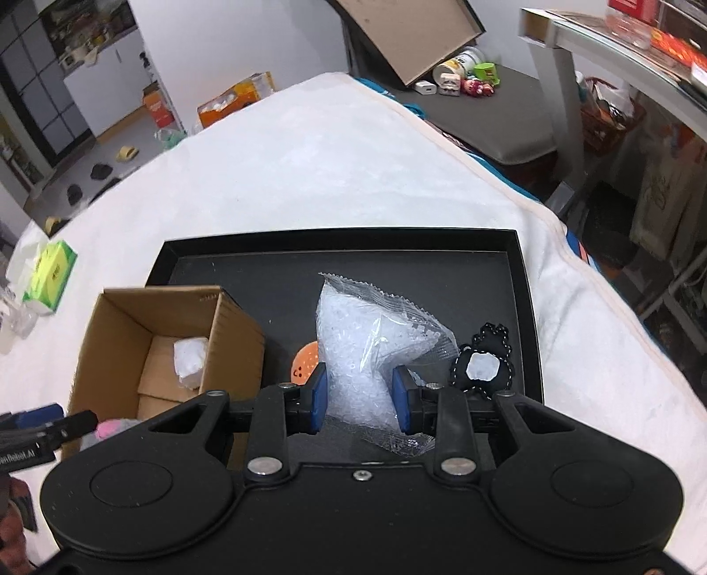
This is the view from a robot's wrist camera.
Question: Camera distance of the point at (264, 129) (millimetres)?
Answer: about 537 millimetres

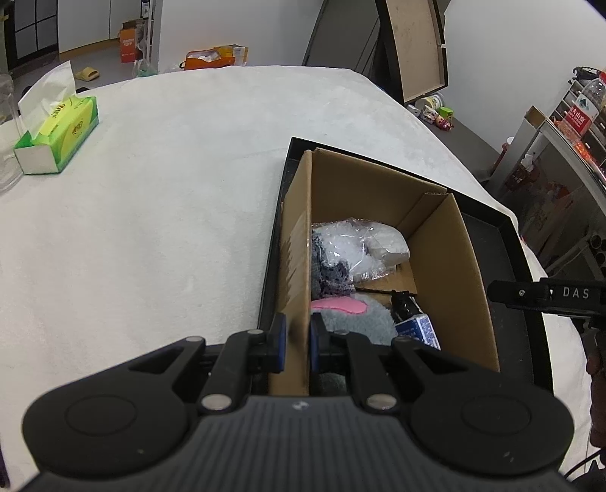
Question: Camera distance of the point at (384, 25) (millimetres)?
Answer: about 547 millimetres

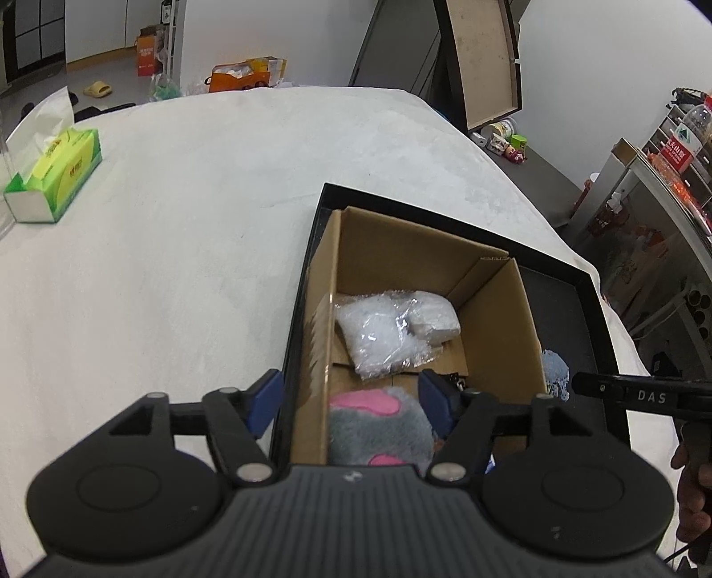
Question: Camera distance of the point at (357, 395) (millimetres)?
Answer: about 185 millimetres

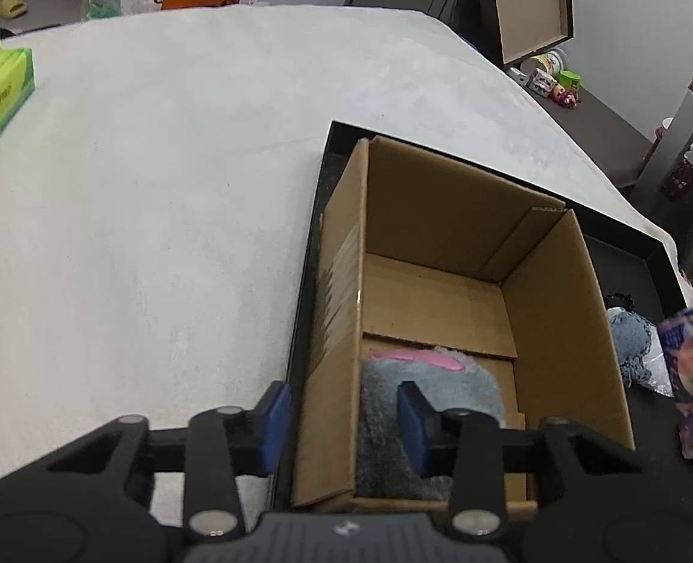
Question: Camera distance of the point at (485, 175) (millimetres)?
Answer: about 266 millimetres

